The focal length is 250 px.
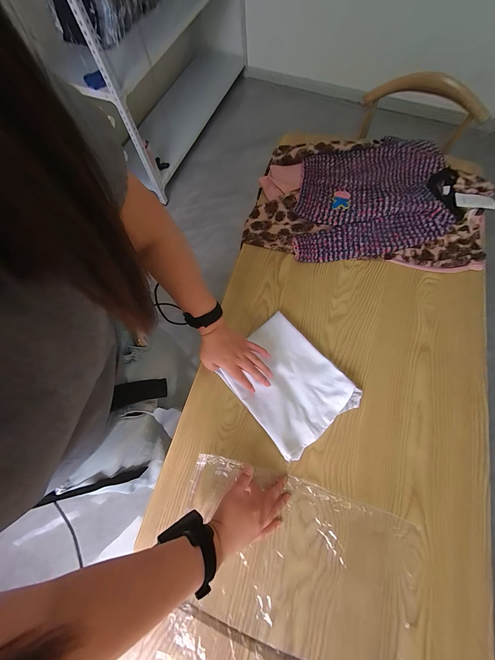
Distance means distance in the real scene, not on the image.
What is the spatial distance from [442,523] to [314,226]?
0.686 metres

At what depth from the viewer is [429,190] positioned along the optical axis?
2.169ft

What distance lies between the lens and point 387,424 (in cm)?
50.3

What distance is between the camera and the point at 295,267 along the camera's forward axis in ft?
2.040

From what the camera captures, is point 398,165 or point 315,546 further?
point 398,165

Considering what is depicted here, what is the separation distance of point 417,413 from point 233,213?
58.05 inches

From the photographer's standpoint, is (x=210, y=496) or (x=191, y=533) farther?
(x=210, y=496)

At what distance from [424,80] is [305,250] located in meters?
0.919

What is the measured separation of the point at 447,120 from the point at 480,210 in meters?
2.077

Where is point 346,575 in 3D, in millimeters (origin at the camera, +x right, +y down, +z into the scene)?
(164, 407, 409)

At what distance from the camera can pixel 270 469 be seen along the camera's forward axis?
1.546ft

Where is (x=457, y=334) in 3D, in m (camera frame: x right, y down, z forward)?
(0.483, 0.011, 0.570)

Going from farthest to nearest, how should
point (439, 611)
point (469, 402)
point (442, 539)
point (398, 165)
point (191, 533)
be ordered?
1. point (398, 165)
2. point (469, 402)
3. point (442, 539)
4. point (439, 611)
5. point (191, 533)

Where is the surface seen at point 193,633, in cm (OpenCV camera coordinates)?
(-8.5, 48.0, 39.1)

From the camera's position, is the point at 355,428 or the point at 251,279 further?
the point at 251,279

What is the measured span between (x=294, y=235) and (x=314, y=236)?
5.2 centimetres

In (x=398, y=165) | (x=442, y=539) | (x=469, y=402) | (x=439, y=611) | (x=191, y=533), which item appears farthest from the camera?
(x=398, y=165)

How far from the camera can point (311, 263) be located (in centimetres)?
61.8

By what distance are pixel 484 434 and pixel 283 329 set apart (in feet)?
1.515

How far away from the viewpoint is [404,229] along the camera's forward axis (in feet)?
2.063

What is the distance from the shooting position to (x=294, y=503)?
44.9 centimetres

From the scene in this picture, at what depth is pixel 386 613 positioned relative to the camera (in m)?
0.388

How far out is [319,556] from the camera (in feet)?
1.387
